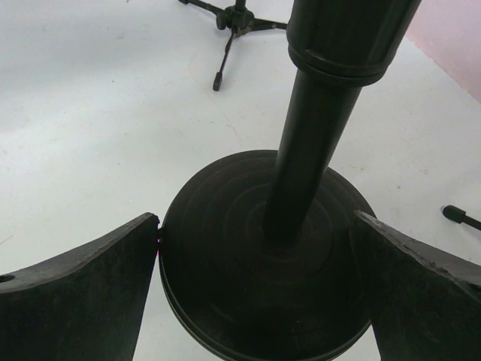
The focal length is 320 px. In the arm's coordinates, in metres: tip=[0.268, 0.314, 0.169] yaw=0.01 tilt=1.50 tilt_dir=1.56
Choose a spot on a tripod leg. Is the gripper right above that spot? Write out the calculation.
Tripod leg: pixel (228, 45)
Spot straight below the gripper: (253, 218)
Error right in the picture ≈ -0.013 m
Error up in the picture ≈ 0.331 m
Picture right, in the arm's axes = (cos(yaw), sin(yaw)) = (cos(0.01), sin(0.01)) = (1.000, 0.010)
Picture up, in the arm's axes = (-sin(yaw), cos(yaw)) = (-0.010, 1.000)
Move = error right × picture right + error up × picture up = -0.013 × (1.000, 0.010) + 0.331 × (-0.010, 1.000) = (-0.016, 0.331) m
New position = tip + move = (0.268, 0.314) + (-0.016, 0.331) = (0.252, 0.645) m
Length of the move = √((-0.016)² + 0.331²) = 0.331 m
Lined up (within 0.02 m)? 0.331 ≥ 0.02, so no
